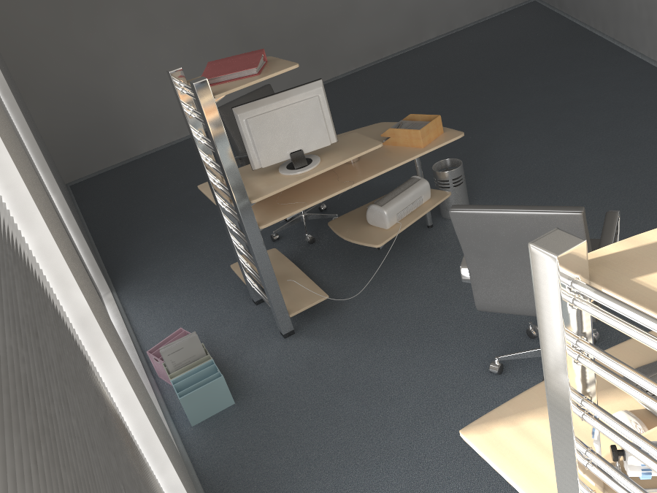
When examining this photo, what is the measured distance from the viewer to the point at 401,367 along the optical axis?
3350 mm

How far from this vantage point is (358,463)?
2880mm

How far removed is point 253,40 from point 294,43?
54 centimetres

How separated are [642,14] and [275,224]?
4071mm

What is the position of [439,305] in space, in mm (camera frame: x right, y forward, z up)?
(638, 3713, -339)

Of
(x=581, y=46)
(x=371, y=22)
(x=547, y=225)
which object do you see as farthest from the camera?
(x=371, y=22)

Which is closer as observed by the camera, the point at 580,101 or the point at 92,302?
the point at 92,302

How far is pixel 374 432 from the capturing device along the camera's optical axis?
301cm

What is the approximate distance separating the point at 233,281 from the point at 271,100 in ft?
4.97

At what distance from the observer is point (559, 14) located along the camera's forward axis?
8.38 m

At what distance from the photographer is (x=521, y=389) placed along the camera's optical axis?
9.88 ft

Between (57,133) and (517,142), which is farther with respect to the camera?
(57,133)

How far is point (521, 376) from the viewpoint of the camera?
3083 millimetres

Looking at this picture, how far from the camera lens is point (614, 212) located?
2.64 m

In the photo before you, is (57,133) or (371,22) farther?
(371,22)

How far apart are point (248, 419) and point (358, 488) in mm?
773

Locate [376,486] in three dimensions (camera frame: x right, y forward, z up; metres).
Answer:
(0.20, 2.75, -1.02)

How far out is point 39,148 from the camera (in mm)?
4220

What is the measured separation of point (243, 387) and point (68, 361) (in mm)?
2197

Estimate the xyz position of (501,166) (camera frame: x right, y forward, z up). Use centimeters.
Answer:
(135, 504, 63)

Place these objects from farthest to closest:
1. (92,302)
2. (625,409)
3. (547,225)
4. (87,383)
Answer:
(547,225) > (92,302) > (625,409) > (87,383)

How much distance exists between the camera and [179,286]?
468 cm

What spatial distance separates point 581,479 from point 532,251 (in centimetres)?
58
